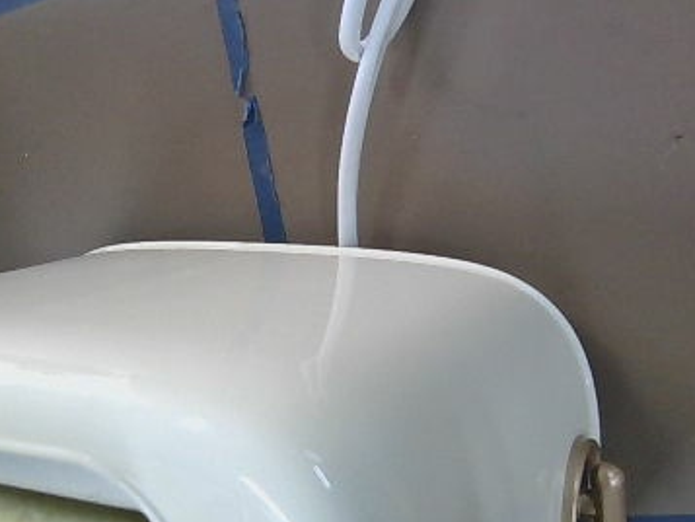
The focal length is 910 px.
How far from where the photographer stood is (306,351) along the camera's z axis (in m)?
0.209

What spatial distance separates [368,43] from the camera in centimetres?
31.1

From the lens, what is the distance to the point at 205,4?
1.151 ft

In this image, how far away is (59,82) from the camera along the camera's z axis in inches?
15.32

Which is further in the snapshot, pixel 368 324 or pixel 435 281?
pixel 435 281

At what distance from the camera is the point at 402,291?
266mm

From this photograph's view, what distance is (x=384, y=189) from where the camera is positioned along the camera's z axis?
32.8 centimetres

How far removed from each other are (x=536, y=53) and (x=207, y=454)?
0.181 meters

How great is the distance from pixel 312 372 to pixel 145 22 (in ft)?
0.708

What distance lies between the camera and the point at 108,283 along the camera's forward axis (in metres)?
0.280

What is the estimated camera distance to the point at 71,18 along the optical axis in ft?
1.250

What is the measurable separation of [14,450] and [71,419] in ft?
0.055

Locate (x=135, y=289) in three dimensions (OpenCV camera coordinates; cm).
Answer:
(-6.3, 0.8, 27.1)

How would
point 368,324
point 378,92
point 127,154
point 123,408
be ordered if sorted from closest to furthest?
point 123,408 → point 368,324 → point 378,92 → point 127,154

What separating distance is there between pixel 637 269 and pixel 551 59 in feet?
0.241

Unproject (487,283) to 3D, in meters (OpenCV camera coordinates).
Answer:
(0.044, 0.007, 0.283)

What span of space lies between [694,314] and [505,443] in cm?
9.5

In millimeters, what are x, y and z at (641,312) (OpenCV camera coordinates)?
(96, 17, 292)

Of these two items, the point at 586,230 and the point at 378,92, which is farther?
the point at 378,92

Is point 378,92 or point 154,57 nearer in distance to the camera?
point 378,92

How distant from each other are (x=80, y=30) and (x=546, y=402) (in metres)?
0.246

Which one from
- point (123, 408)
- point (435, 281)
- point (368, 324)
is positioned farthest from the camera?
point (435, 281)

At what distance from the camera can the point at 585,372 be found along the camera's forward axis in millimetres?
284
